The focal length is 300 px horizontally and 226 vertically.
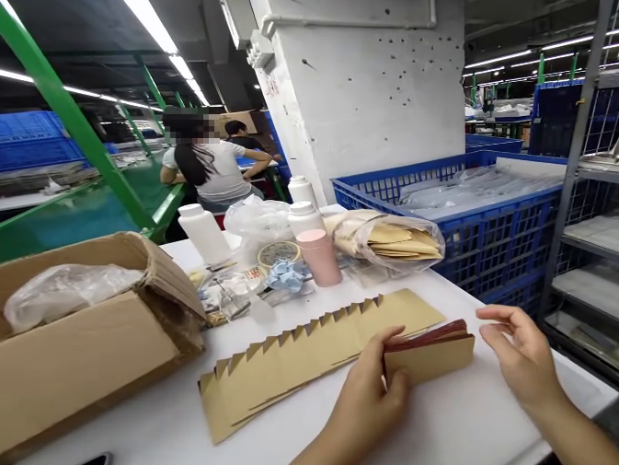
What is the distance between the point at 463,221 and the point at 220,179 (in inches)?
58.39

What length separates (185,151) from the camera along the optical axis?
5.976 feet

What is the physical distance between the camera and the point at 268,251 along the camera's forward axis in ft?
2.356

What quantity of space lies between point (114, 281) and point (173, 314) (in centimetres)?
18.1

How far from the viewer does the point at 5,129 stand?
8.833 ft

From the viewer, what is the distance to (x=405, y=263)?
1.731 feet

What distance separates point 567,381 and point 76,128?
1.385m

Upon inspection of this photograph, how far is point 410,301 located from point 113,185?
3.536 feet

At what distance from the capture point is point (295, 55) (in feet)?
2.930

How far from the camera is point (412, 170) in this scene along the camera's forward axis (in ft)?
4.048

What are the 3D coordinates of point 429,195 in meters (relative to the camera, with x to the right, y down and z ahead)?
(0.404, -0.166, 0.934)

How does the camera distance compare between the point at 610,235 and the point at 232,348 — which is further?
the point at 610,235

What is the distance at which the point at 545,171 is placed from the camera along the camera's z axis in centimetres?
90.3

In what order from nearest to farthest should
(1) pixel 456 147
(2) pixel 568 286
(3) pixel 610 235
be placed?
(3) pixel 610 235
(2) pixel 568 286
(1) pixel 456 147

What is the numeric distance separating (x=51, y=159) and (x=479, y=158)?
309.2cm

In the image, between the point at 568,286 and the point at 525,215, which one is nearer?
the point at 525,215

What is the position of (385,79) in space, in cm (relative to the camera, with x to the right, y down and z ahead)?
(27.1, -75.1, 98.9)

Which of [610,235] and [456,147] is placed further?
[456,147]

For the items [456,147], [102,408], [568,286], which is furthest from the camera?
[456,147]

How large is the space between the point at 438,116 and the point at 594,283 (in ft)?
3.314

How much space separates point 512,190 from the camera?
853 mm

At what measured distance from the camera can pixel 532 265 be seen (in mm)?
856

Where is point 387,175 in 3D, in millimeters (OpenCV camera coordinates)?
(327, -322, 1199)
